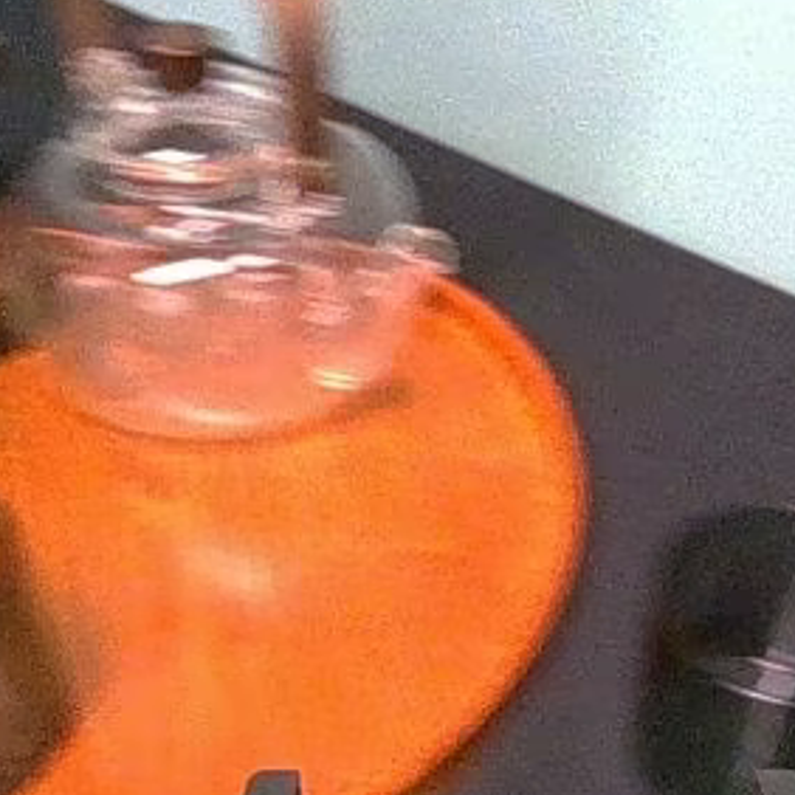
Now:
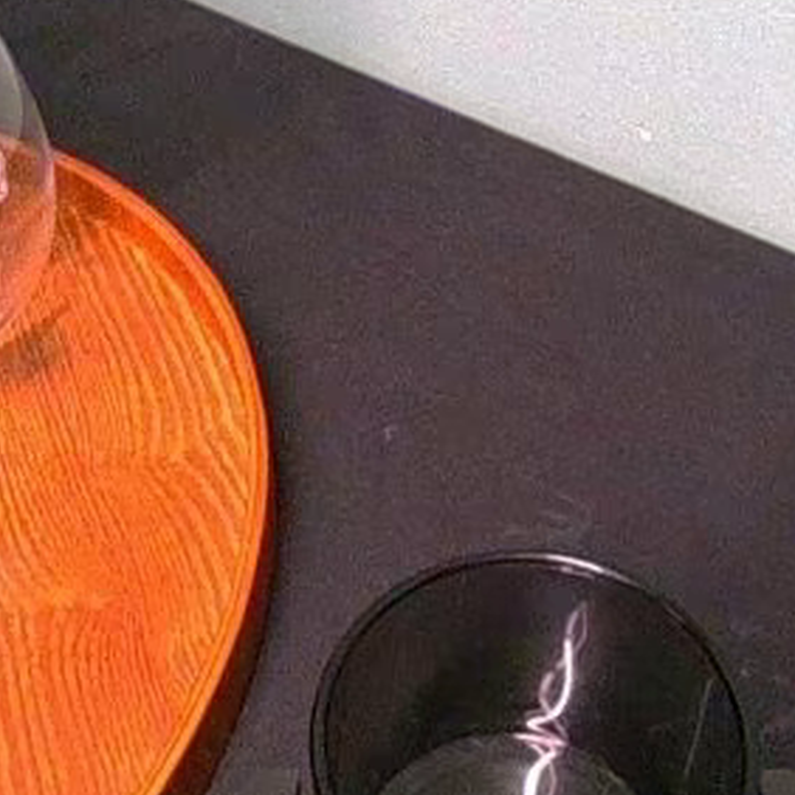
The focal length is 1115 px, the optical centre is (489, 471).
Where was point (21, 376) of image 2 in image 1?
[389, 410]
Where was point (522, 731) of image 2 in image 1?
[755, 652]
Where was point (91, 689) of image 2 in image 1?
[455, 602]
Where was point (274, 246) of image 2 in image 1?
[557, 336]
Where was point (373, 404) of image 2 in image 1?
[637, 445]
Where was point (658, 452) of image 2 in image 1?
out of view
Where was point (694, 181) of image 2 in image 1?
out of view
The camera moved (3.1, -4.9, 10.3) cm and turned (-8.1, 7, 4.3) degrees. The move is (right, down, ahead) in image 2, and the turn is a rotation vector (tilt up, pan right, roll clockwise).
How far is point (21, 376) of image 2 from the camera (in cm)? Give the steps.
In image 1: (389, 410)
Lens distortion: small
With the camera's turn undone = (389, 410) rotated by (8.1, -7, -4.3) degrees = (236, 260)
Parallax in x = 236 − 21 = 215 px
Pixels from centre = 236 − 489 = -253 px
Depth = (focal length × move right − pixels from centre × move ahead) ÷ parallax = (1115 × 3.1 − (-253) × 10.3) ÷ 215 = (3456.5 − (-2605.9)) ÷ 215 = 6062.4 ÷ 215 = 28.2 cm
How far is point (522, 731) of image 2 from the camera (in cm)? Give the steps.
In image 1: (755, 652)
Lens distortion: small
With the camera's turn undone = (755, 652) rotated by (8.1, -7, -4.3) degrees = (619, 476)
Parallax in y = 476 − 731 = -255 px
Pixels from centre = 476 − 471 = 5 px
Depth = (focal length × move down − pixels from centre × move ahead) ÷ parallax = (1115 × (-4.9) − 5 × 10.3) ÷ (-255) = (-5463.5 − 51.5) ÷ (-255) = -5515 ÷ (-255) = 21.6 cm
